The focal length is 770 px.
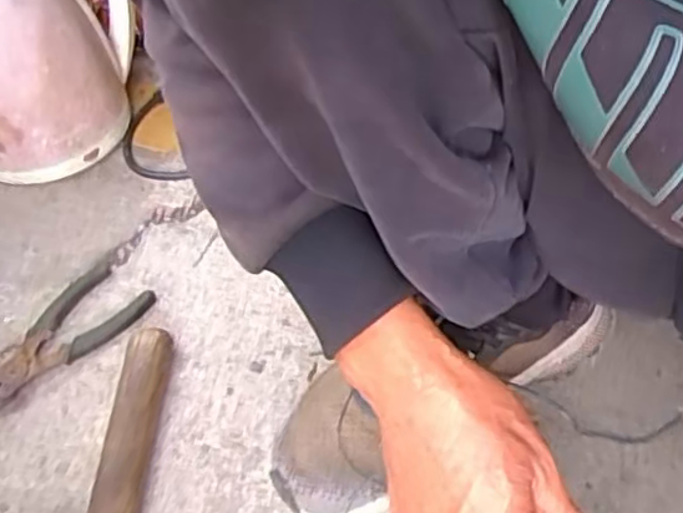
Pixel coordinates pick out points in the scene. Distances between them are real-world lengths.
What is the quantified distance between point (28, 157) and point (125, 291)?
18.4 centimetres

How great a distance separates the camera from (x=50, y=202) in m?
0.739

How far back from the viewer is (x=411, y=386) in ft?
1.211

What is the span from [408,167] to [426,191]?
15 mm

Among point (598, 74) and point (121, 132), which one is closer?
point (598, 74)

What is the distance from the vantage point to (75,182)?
752mm

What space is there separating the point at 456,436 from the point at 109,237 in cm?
44.1

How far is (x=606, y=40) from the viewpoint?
0.624 ft

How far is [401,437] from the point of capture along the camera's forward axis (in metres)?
0.376

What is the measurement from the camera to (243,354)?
2.003ft

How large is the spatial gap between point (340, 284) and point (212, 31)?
6.54 inches

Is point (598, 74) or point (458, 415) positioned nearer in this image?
point (598, 74)

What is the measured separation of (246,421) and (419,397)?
0.767 feet

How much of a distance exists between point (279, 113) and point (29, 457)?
38.8 centimetres

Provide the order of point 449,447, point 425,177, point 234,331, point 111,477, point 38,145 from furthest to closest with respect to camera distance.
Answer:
point 38,145
point 234,331
point 111,477
point 449,447
point 425,177

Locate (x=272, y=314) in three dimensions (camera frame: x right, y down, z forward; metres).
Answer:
(-0.055, 0.046, 0.634)

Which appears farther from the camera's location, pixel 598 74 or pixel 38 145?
pixel 38 145

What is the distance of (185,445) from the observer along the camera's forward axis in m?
0.561

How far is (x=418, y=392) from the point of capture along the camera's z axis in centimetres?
36.8

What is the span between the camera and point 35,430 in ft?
1.873

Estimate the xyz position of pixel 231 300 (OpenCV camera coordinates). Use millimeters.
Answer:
(-90, 36, 646)

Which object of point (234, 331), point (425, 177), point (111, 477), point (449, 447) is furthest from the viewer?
point (234, 331)

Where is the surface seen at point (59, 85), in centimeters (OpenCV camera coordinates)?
(-25.4, -15.6, 69.9)
